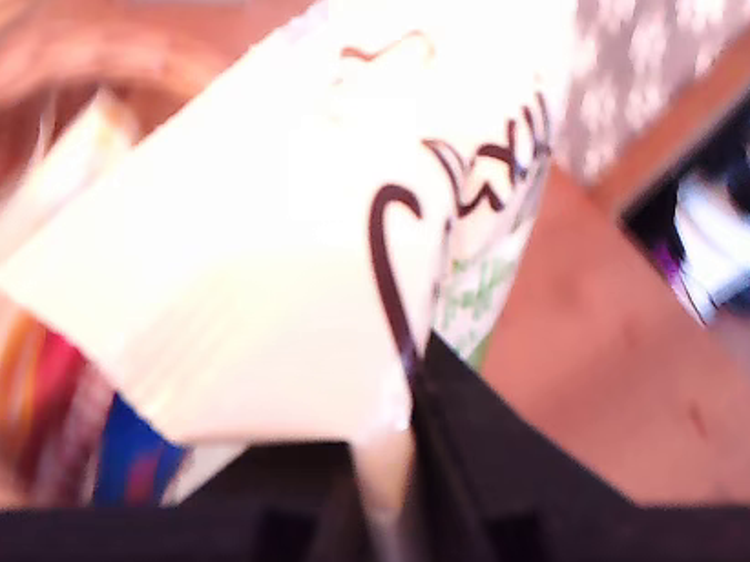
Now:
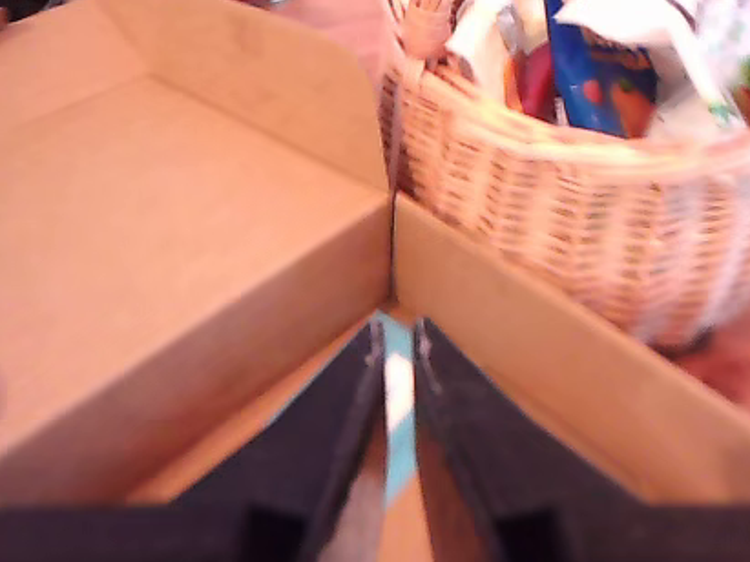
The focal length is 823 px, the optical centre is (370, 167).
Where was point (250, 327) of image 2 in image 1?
out of view
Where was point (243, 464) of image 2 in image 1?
on the gripper
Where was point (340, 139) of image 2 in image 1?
out of view
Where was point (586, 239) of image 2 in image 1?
out of view
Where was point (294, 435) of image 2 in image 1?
on the gripper
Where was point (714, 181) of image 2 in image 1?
out of view
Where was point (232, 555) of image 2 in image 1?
on the gripper
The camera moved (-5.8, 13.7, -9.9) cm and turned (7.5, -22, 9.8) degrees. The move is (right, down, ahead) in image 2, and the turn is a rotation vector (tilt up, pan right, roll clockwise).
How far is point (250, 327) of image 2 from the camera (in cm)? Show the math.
Match in image 1: out of view, so can't triangulate
Depth by eye: about 32.5 cm
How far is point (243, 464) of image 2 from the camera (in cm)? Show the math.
Match in image 1: it moves with the camera, so can't triangulate
Depth by eye: about 8.8 cm
